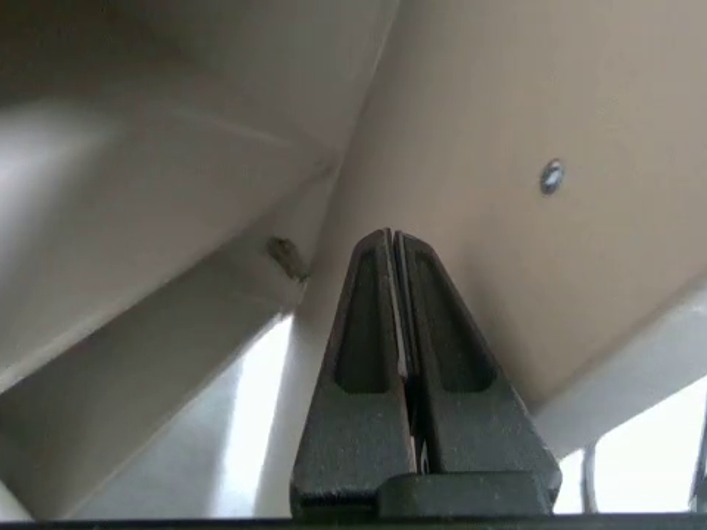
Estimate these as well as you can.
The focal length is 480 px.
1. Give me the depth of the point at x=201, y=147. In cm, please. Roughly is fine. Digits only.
45
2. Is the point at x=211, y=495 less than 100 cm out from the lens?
yes
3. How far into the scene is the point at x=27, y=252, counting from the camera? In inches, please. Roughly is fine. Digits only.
13
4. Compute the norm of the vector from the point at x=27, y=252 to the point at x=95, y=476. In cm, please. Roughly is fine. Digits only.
29
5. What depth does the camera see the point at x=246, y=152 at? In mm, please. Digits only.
465
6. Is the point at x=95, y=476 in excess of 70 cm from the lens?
no
